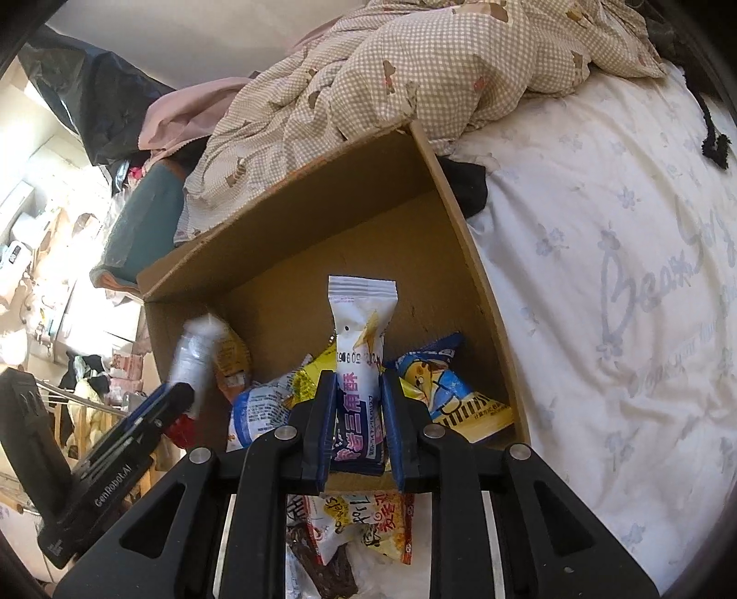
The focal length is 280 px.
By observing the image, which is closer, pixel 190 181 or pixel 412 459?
pixel 412 459

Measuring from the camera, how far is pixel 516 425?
123 mm

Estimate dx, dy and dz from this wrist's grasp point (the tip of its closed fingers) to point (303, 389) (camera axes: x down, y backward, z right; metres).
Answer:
(0.021, -0.060, -0.038)

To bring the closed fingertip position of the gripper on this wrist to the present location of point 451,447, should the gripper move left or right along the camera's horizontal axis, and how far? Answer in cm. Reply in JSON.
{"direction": "right", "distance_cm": 2.4}

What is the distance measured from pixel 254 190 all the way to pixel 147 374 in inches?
79.81

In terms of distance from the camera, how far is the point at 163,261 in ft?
0.865

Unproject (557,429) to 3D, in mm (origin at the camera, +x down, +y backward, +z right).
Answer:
(88, -152, 143)

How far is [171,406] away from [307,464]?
145 millimetres

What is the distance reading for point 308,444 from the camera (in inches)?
2.83

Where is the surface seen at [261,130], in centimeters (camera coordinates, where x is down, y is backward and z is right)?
(-38.5, -50.8, -20.9)

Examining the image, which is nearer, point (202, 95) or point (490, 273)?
point (490, 273)

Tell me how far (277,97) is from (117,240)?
1.489 ft

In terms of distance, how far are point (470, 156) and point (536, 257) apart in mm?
152

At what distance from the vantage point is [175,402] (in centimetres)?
15.8

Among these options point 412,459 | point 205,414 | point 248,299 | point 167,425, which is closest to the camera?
point 412,459

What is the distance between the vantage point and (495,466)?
0.062m

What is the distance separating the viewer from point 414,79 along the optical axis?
0.786 ft

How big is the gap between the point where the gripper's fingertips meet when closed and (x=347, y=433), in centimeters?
3.2

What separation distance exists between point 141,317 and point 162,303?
2689mm

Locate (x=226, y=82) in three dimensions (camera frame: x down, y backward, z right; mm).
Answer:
(-805, -700, -467)

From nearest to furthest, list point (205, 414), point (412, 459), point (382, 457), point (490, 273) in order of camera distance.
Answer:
1. point (412, 459)
2. point (382, 457)
3. point (490, 273)
4. point (205, 414)

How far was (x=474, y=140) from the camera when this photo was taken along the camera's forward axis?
282mm

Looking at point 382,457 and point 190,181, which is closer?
point 382,457

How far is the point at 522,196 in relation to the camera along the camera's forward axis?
0.223 metres

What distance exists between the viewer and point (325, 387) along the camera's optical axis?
0.100 m

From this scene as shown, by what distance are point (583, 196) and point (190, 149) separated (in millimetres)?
971

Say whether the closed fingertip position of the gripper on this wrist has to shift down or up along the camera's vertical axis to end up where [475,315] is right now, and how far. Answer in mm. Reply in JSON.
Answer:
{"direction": "up", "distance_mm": 29}
